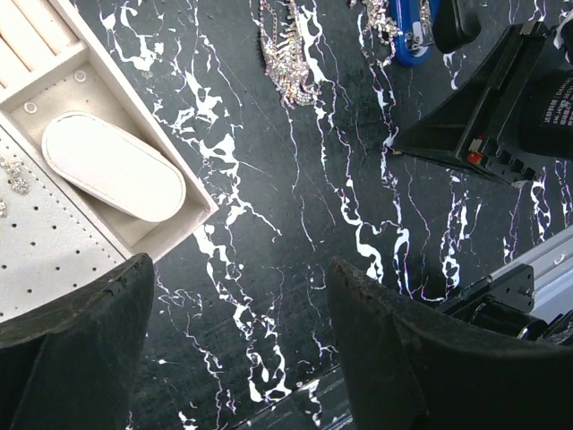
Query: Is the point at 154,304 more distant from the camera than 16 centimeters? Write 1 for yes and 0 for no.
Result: 1
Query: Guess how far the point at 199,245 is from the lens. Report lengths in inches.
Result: ~11.6 inches
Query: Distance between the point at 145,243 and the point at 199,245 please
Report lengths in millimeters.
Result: ~90 millimeters
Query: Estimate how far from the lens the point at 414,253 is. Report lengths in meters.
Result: ~0.417 meters
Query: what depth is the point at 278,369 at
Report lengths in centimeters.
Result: ~35.9 centimeters
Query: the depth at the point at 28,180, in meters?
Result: ~0.166 meters
